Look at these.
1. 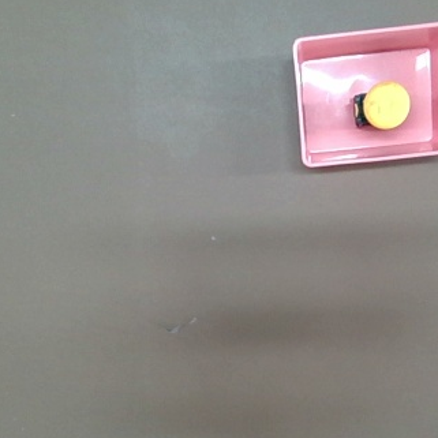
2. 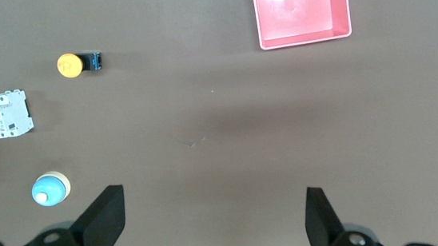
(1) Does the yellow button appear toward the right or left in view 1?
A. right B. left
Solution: A
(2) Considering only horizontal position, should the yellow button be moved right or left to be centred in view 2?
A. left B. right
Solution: B
